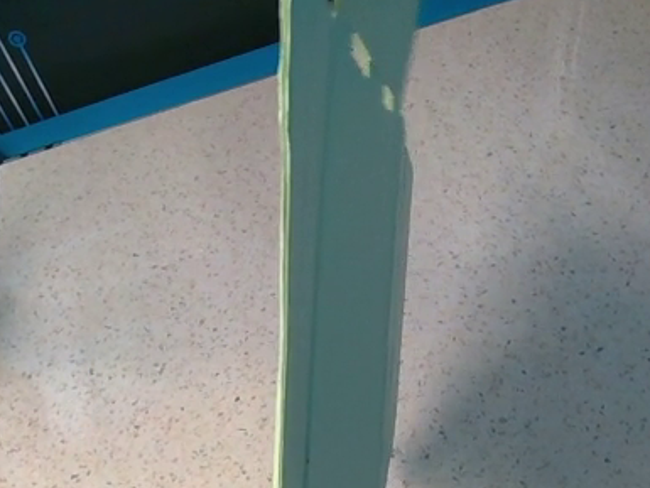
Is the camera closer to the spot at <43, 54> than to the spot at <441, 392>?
No.
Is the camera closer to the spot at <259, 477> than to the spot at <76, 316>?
Yes.
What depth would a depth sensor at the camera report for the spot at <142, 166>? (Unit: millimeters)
Around 657 millimetres.
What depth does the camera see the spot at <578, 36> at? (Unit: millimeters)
Roughly 697 millimetres.
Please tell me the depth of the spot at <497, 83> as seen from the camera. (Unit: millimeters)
663 millimetres from the camera.
